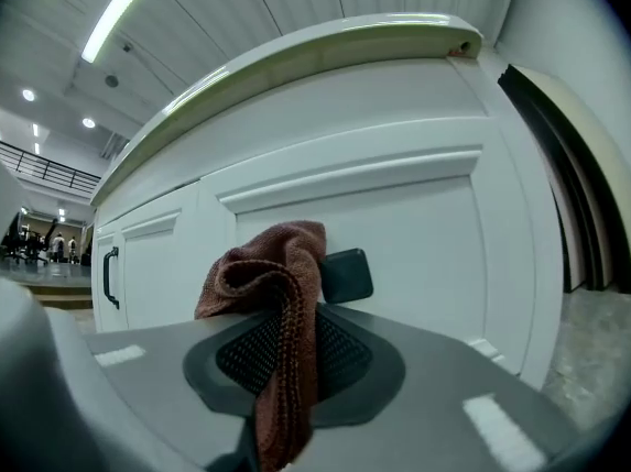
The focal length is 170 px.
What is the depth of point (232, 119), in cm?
17.2
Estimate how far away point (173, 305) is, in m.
0.158
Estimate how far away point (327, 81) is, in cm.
14.0
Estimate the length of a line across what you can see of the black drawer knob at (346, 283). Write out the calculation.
Actual size ≈ 3.1 cm
Opposite edges: (339, 252), (350, 301)
Size in the image = √((350 - 339)² + (301 - 252)²) = 50 px
